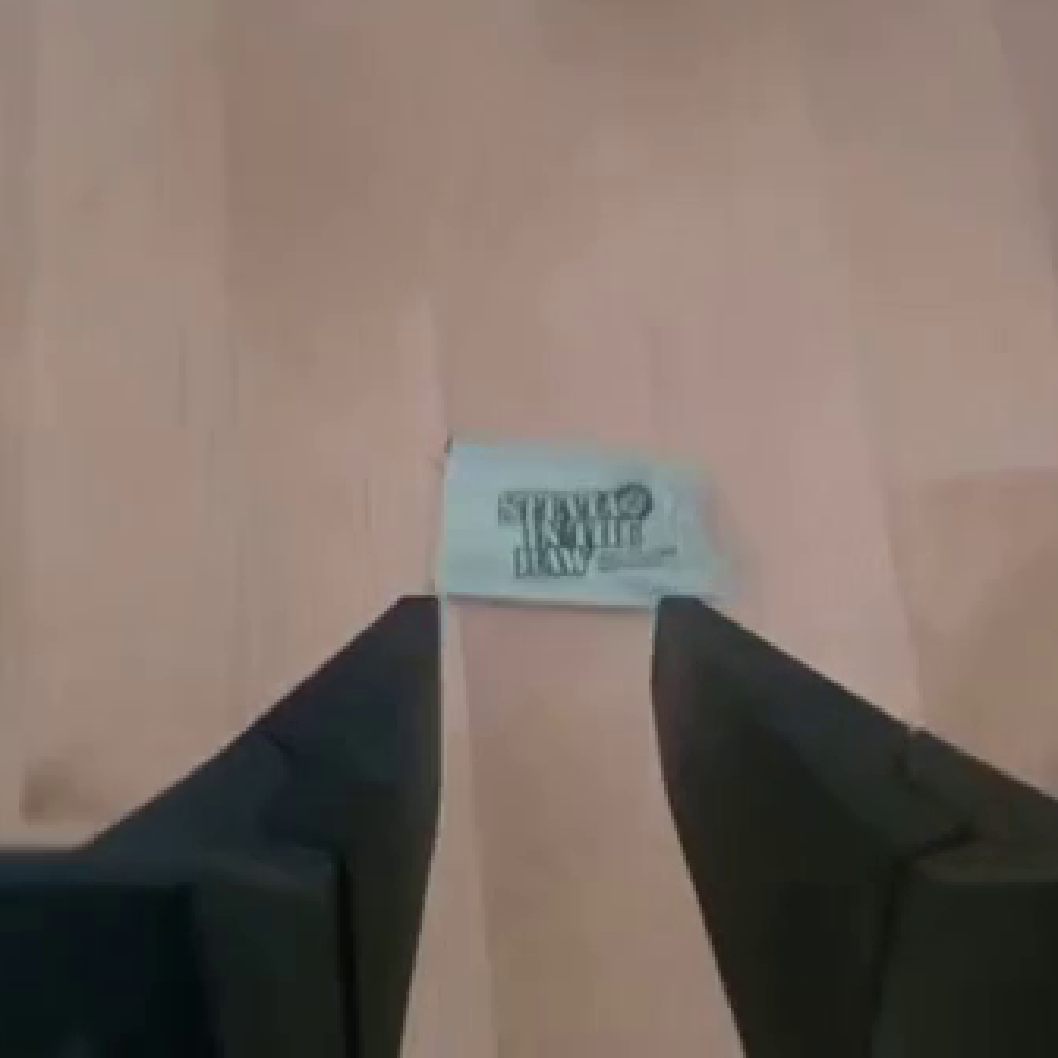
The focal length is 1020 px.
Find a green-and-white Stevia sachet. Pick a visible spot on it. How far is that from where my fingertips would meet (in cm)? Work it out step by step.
Where the fingertips would meet: pixel (544, 665), depth: about 10.9 cm
Green-and-white Stevia sachet: pixel (568, 521), depth: about 21.9 cm
Forward = object depth - fingertip depth = 21.9 - 10.9 = 11.0 cm
Right of the fingertips: about 1.6 cm
Down from the fingertips: about -1.2 cm
Distance = sqrt(forward^2 + right^2 + down^2) = sqrt(11.0^2 + 1.6^2 + (-1.2)^2) = 11.2 cm
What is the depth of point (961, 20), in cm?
24.4
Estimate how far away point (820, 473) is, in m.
0.220
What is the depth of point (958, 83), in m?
0.240
